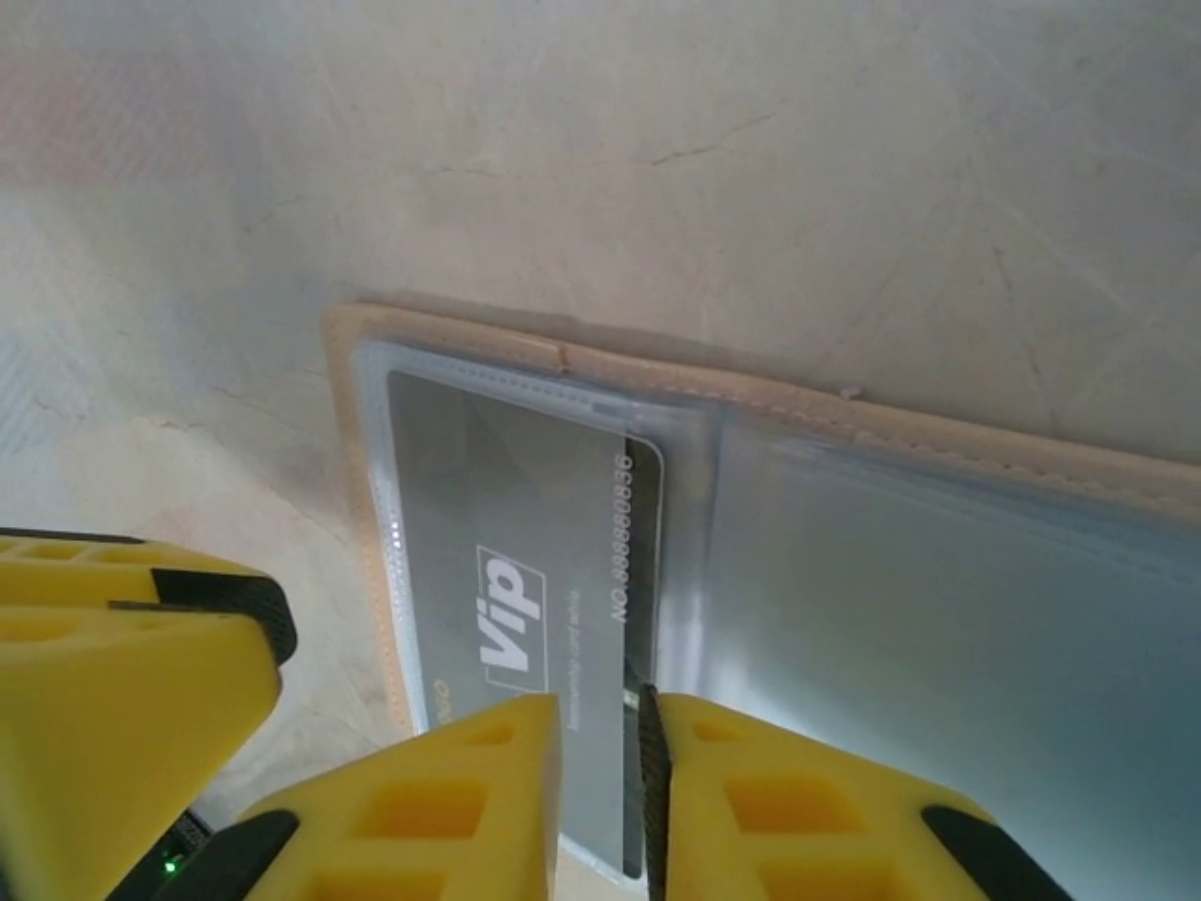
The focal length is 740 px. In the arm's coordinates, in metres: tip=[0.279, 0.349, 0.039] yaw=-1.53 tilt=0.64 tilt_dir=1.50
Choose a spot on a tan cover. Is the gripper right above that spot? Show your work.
Tan cover: at (1156, 487)
Spot straight below the gripper: (686, 647)
Gap right in the picture ≈ 0.049 m
Gap up in the picture ≈ 0.037 m
Picture right, in the arm's axes = (cos(yaw), sin(yaw)) = (cos(-1.53), sin(-1.53)) = (0.041, -0.999)
Picture up, in the arm's axes = (-sin(yaw), cos(yaw)) = (0.999, 0.041)
Move = gap right × picture right + gap up × picture up = 0.049 × (0.041, -0.999) + 0.037 × (0.999, 0.041) = (0.039, -0.047) m
New position = tip + move = (0.279, 0.349) + (0.039, -0.047) = (0.318, 0.302) m
Length of the move = √(0.039² + (-0.047)²) = 0.061 m
Lined up (within 0.02 m)? 0.061 ≥ 0.02, so no
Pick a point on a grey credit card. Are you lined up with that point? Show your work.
Grey credit card: at (532, 507)
Spot straight below the gripper: (686, 647)
Gap right in the picture ≈ -0.028 m
Gap up in the picture ≈ 0.015 m
Picture right, in the arm's axes = (cos(yaw), sin(yaw)) = (cos(-1.53), sin(-1.53)) = (0.041, -0.999)
Picture up, in the arm's axes = (-sin(yaw), cos(yaw)) = (0.999, 0.041)
Move = gap right × picture right + gap up × picture up = -0.028 × (0.041, -0.999) + 0.015 × (0.999, 0.041) = (0.014, 0.029) m
New position = tip + move = (0.279, 0.349) + (0.014, 0.029) = (0.293, 0.378) m
Length of the move = √(0.014² + 0.029²) = 0.032 m
Lined up (within 0.02 m)? 0.032 ≥ 0.02, so no
